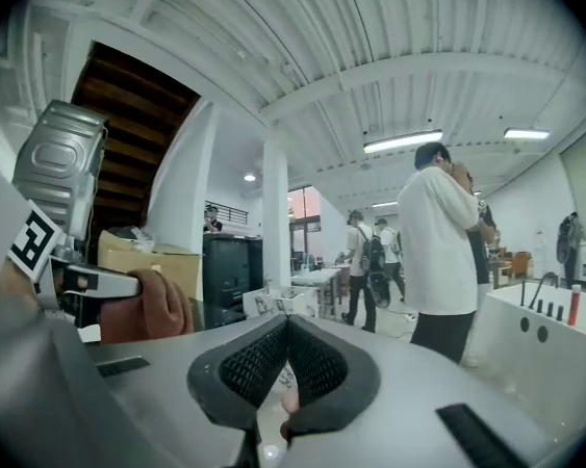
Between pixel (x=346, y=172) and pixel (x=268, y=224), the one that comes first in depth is pixel (x=268, y=224).
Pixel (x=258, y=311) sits 1.08 m from the camera.
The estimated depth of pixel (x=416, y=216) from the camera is 0.68 m.
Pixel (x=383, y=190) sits 4.50 m from the camera.
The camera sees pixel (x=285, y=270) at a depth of 1.75 m.
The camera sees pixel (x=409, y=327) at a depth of 1.73 m.
